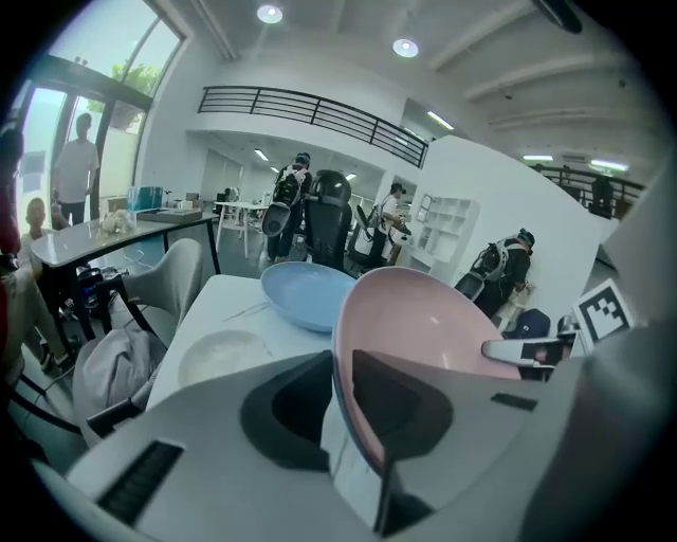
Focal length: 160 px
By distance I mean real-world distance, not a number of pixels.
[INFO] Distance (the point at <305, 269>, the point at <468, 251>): 288 cm
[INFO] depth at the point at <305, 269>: 42 cm
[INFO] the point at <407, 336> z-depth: 15 cm
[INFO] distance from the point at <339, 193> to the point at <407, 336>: 80 cm
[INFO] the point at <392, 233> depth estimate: 345 cm
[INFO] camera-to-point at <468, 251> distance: 221 cm
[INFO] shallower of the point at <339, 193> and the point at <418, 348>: the point at <418, 348>
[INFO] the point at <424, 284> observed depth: 16 cm
